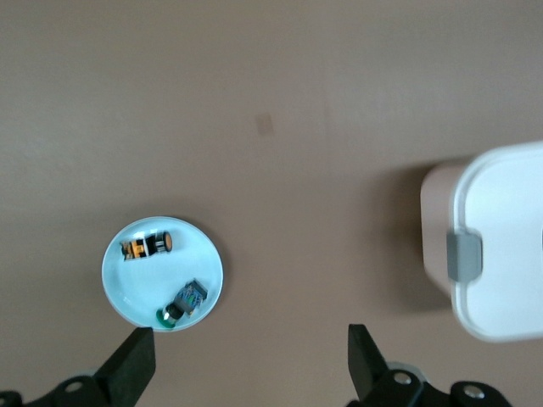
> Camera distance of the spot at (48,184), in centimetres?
~49.6 cm
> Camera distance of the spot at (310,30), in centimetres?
~47.5 cm
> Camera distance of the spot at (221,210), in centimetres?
~51.3 cm
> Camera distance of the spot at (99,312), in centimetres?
~53.2 cm
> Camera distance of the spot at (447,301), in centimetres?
~55.3 cm
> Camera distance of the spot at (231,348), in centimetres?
~55.2 cm
